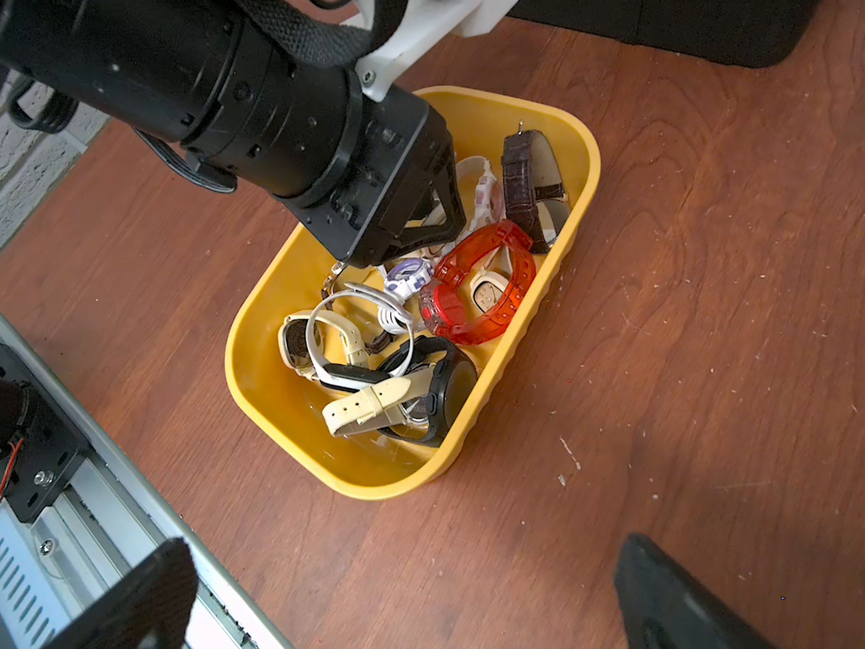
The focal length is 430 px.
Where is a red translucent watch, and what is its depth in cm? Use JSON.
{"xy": [443, 307], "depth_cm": 26.9}
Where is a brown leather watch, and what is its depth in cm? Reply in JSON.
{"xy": [527, 161], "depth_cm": 25.7}
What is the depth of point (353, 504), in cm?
27.6
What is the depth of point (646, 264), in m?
0.28
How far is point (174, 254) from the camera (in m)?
0.42
